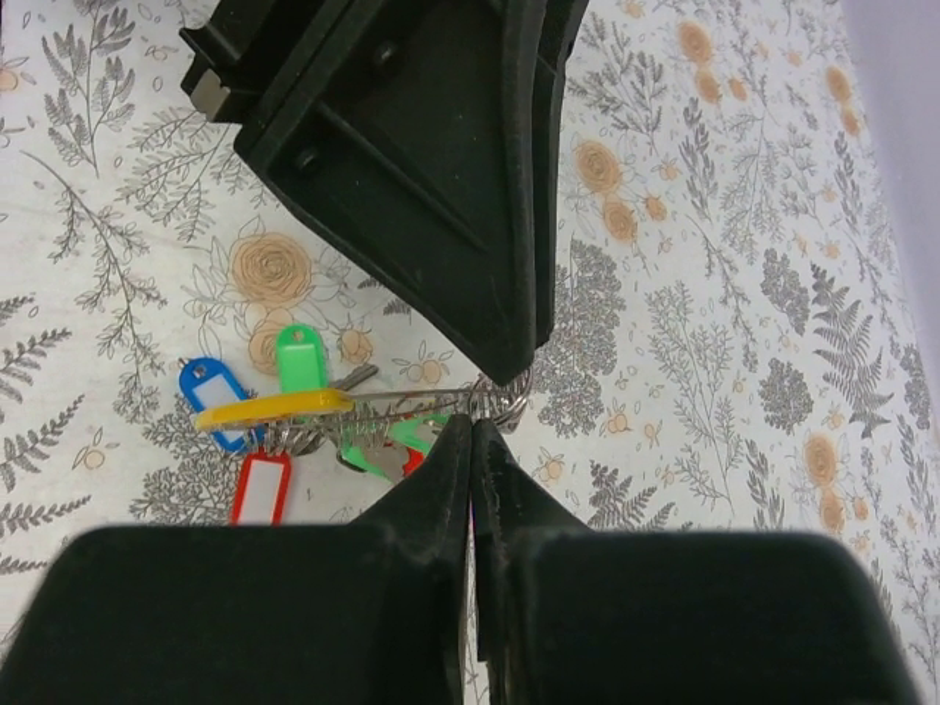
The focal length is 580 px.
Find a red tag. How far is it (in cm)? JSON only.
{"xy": [266, 473], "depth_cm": 26.9}
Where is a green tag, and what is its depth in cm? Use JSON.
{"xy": [298, 345], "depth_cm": 28.0}
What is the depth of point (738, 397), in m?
0.42
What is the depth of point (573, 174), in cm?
39.1
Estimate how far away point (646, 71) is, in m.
0.44
